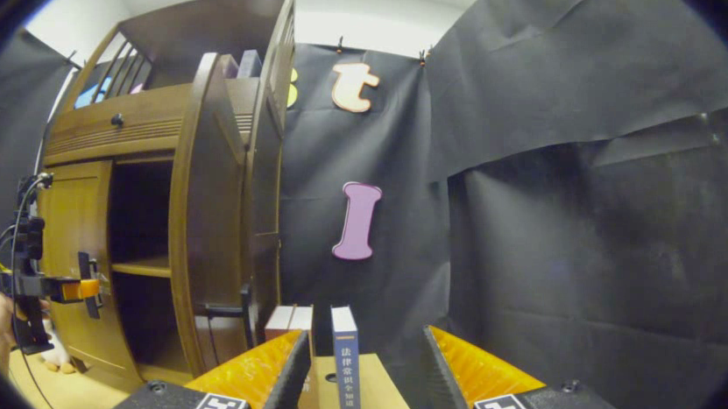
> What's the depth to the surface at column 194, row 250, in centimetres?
15 centimetres
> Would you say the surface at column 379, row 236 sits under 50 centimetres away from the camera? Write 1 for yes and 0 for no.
0
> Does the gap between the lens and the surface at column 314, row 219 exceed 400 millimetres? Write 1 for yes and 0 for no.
1
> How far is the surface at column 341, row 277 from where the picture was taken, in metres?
1.01 metres
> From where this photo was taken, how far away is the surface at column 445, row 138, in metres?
0.98 metres
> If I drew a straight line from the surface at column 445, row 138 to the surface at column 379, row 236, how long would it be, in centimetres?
48 centimetres
